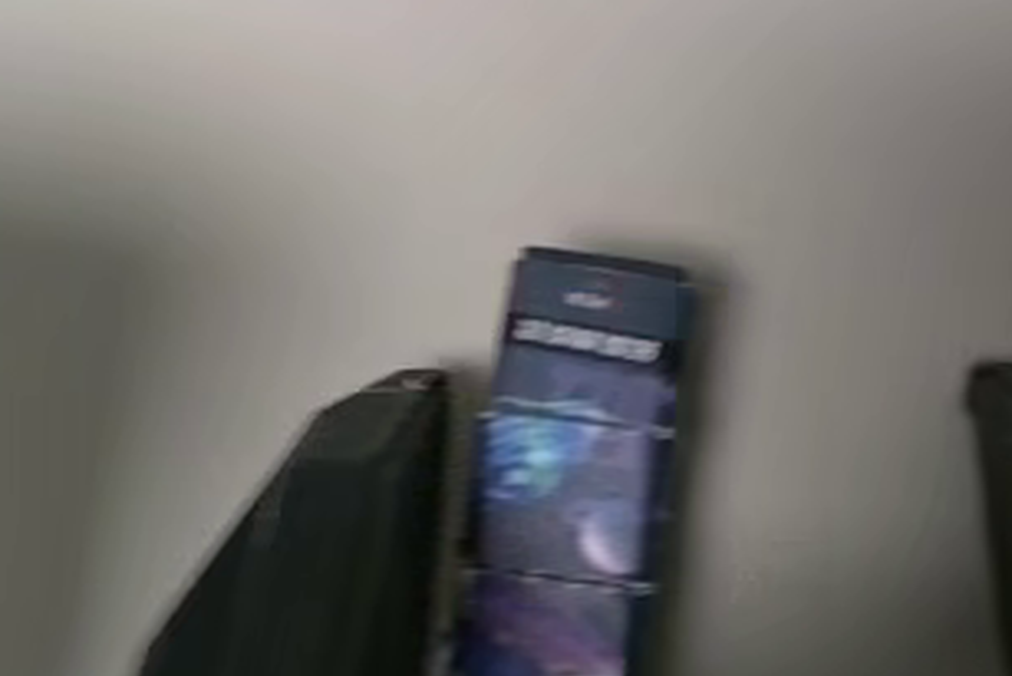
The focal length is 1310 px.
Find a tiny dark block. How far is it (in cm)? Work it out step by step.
Pixel: (568, 499)
Edges: (474, 488), (677, 513)
Size in pixels = sqrt((677 - 474)^2 + (513 - 488)^2) = 205 px
Real size ≈ 1.8 cm
Distance = focal length * real size / size in pixels = 1310 * 1.8 / 205 = 11.5 cm
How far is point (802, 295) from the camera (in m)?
0.12
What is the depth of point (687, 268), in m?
0.12
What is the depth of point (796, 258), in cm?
12.3
